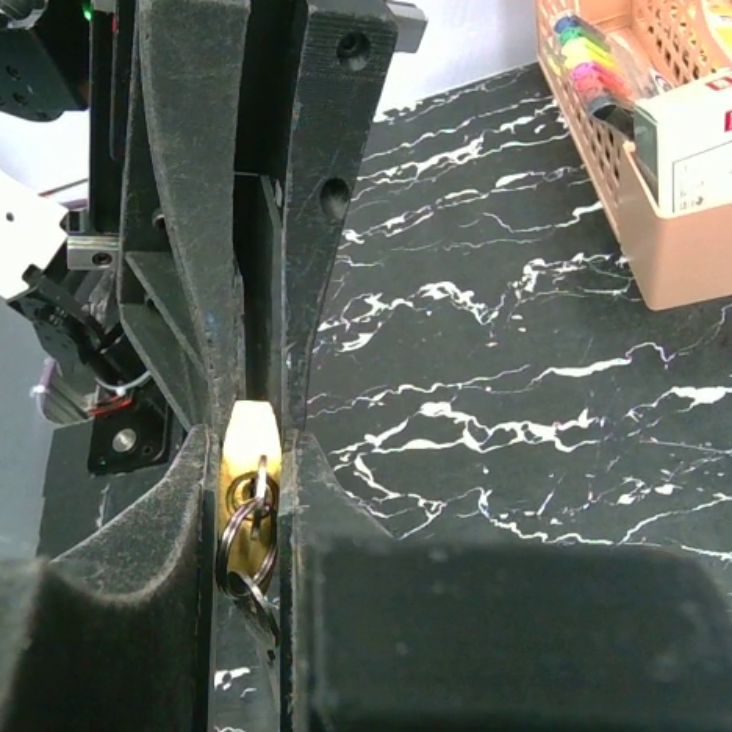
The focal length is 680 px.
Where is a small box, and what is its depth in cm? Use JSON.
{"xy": [695, 122], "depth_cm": 37.0}
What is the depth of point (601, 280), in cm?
48.2
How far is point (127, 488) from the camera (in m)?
0.522
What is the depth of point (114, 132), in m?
0.174
